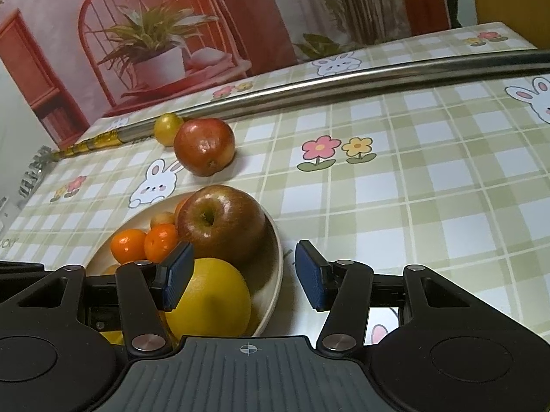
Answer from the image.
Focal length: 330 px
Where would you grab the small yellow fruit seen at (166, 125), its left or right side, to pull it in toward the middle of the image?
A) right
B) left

A)

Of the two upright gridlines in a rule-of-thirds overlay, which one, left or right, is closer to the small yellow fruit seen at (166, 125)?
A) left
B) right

A)

